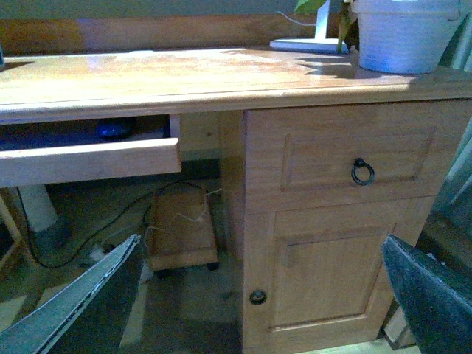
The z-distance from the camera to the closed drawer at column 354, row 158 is 20in.
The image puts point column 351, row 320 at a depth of 31in.
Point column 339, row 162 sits 20in from the camera.
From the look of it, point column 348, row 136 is 19in from the camera.
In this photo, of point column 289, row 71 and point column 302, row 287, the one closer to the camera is point column 289, row 71.
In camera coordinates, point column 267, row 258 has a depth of 24in.
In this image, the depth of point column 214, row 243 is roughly 46in.
